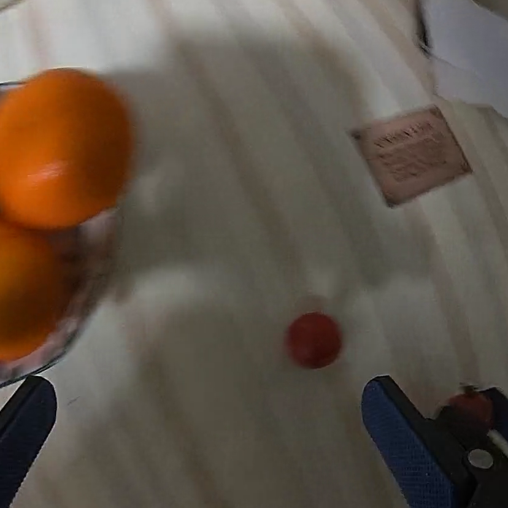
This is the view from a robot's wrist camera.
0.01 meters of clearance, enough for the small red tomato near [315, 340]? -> No.
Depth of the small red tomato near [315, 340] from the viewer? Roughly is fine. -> 0.16 meters.
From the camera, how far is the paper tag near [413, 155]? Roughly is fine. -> 0.18 meters.
